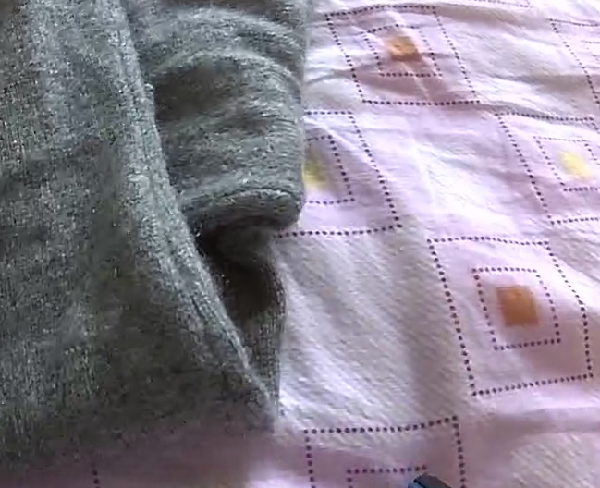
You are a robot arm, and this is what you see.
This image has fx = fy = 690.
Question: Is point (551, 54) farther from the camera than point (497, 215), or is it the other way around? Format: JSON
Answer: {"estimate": "point (551, 54)"}

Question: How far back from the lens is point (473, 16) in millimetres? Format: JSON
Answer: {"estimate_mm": 219}

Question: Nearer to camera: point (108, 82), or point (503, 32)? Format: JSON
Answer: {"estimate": "point (108, 82)"}

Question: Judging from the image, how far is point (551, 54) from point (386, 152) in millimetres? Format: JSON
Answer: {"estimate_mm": 80}

